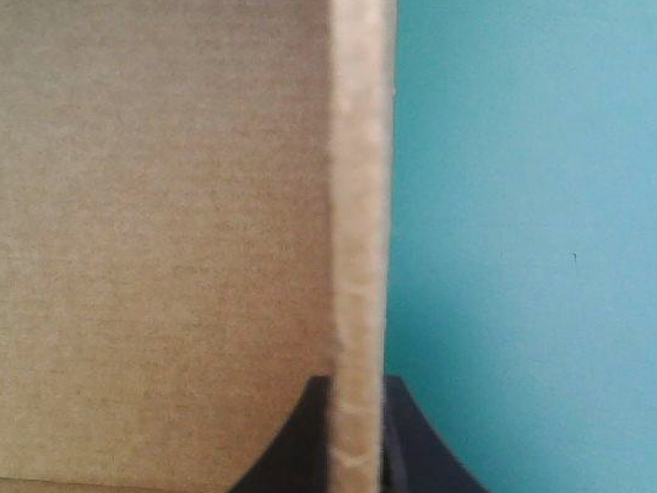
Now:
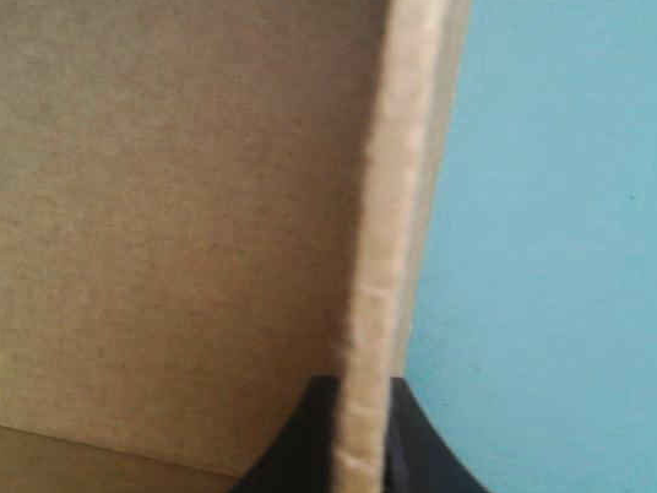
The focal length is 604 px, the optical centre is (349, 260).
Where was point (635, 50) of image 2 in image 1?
[556, 127]
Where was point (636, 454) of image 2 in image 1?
[579, 483]
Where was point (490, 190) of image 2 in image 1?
[437, 253]
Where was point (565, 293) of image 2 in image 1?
[505, 337]
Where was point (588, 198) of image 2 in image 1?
[521, 253]
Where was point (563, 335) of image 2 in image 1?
[504, 374]
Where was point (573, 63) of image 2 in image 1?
[502, 144]
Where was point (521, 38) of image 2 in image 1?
[458, 130]
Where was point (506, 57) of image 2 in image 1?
[446, 146]
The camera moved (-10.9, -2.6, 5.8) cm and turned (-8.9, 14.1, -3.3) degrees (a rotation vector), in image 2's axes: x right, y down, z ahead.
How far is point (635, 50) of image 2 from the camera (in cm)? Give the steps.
In image 1: (556, 127)
Lens distortion: small
Without the rotation = (556, 127) rotated by (8.9, -14.1, 3.3) degrees = (415, 42)
Parallax in x = 415 − 635 = -220 px
Pixels from centre = 415 − 349 = 66 px
Depth = (focal length × move right − pixels from centre × move ahead) ÷ parallax = (604 × (-10.9) − 66 × 5.8) ÷ (-220) = (-6583.6 − 382.8) ÷ (-220) = -6966.4 ÷ (-220) = 31.7 cm
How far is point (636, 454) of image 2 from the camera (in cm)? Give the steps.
In image 1: (579, 483)
Lens distortion: small
Without the rotation = (579, 483) rotated by (8.9, -14.1, 3.3) degrees = (405, 379)
Parallax in x = 405 − 636 = -231 px
Pixels from centre = 405 − 349 = 56 px
Depth = (focal length × move right − pixels from centre × move ahead) ÷ parallax = (604 × (-10.9) − 56 × 5.8) ÷ (-231) = (-6583.6 − 324.8) ÷ (-231) = -6908.4 ÷ (-231) = 29.9 cm
